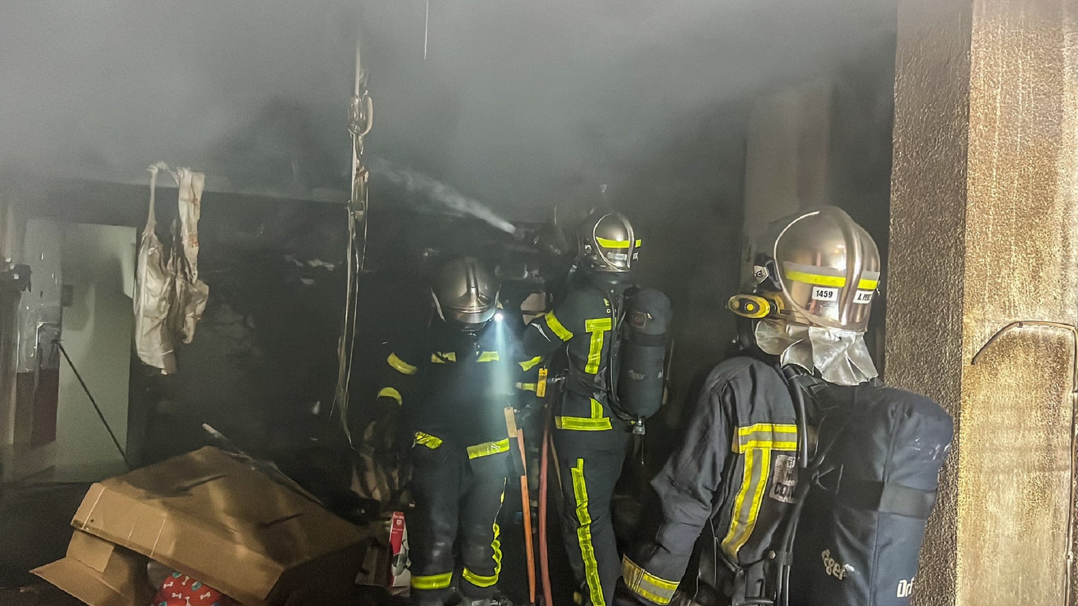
Prompt: What's the distance to the air cylinder on back @ (x=644, y=353) from the camera position, in m? Leave out the unit.
Response: 2.48

Prompt: how far is the black backpack @ (x=870, y=501) from the red patterned bag @ (x=189, y=593) in real life
[m] Leave out the unit.
Response: 2.11

Prompt: For this image, determine the depth of the spot at pixel (x=823, y=297). [m] Leave out the unit.
Response: 1.83

Prompt: does the spot at pixel (x=246, y=233) sit closer to the lens than the chrome firefighter helmet @ (x=815, y=295) does
Response: no

Prompt: need distance the firefighter @ (x=758, y=417) to the spot at pixel (x=823, y=297)
[m] Leave out the unit.
Response: 0.36

Prompt: Checking: how far is the spot at pixel (x=738, y=110) from my camera right now, in m? Leave out the unit.
Response: 2.40

Prompt: is the red patterned bag nearer to camera compared to the black backpack @ (x=870, y=501)
Response: no

Prompt: Is the separation between the firefighter @ (x=758, y=417) and the camera under 3 metres?
Response: yes

